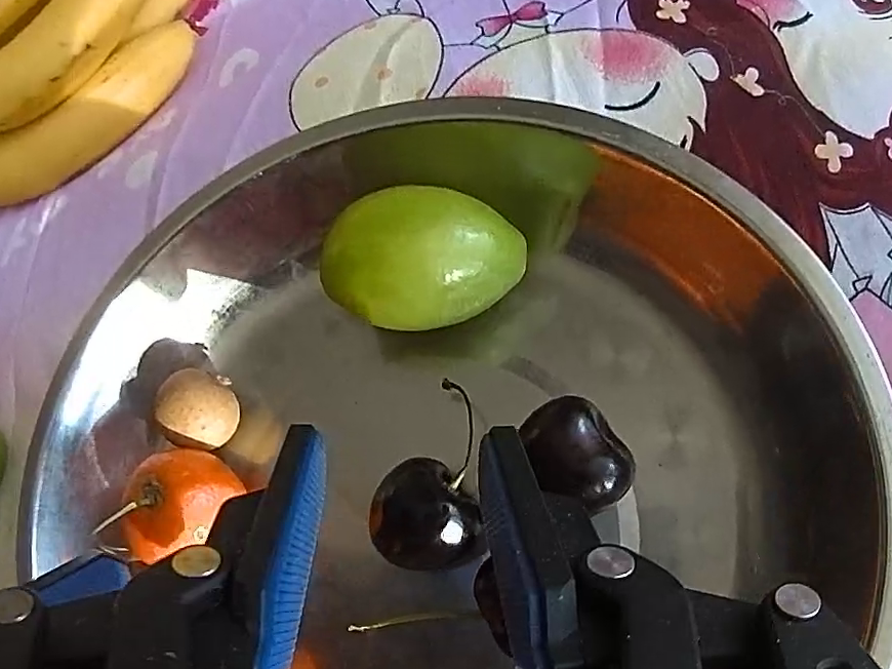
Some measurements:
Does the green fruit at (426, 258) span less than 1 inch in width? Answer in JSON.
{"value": false}
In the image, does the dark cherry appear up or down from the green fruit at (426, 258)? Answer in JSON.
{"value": "down"}
